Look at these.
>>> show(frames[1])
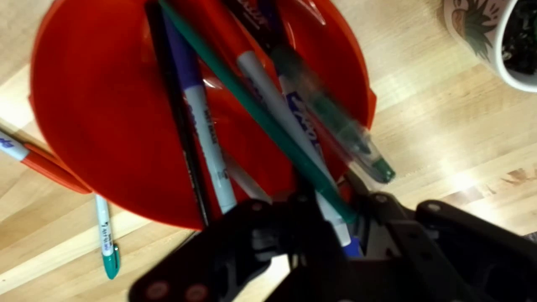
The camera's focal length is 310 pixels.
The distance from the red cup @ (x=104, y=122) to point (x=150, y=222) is 15.3 centimetres.
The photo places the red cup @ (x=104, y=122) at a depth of 17.3 centimetres.
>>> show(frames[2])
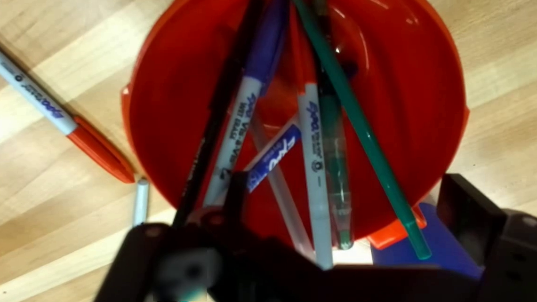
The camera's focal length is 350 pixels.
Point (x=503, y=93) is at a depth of 21.6 centimetres.
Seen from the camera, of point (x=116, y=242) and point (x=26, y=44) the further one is point (x=116, y=242).
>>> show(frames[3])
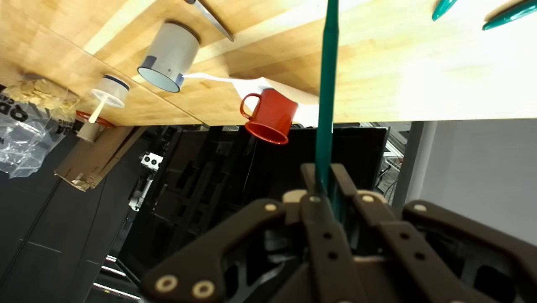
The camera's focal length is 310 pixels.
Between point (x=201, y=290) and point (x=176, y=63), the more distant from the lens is point (x=176, y=63).
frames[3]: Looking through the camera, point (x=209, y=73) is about 64.7 centimetres away.
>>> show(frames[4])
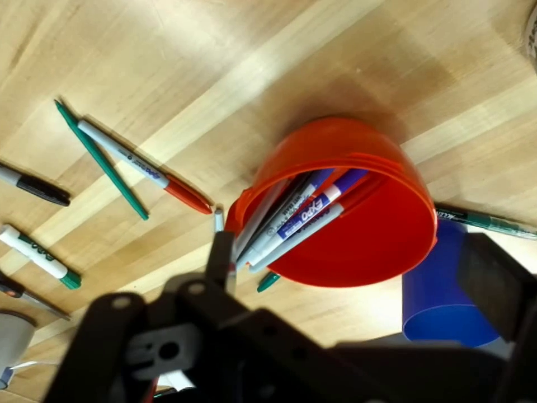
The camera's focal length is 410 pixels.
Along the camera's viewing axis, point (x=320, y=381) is 7.3 centimetres out.
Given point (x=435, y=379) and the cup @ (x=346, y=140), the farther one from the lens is the cup @ (x=346, y=140).
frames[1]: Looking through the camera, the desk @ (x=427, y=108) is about 23.1 centimetres away.
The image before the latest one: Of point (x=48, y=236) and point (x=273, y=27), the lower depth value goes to point (x=273, y=27).
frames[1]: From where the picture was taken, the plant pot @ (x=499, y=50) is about 14.2 centimetres away.
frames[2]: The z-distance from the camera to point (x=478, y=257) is 12.8 centimetres.
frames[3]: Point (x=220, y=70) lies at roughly 61.1 centimetres from the camera.
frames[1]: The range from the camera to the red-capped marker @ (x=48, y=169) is 23.4 centimetres.
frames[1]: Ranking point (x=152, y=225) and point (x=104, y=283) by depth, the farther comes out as point (x=104, y=283).
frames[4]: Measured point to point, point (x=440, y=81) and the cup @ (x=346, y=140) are 8.8 centimetres apart.
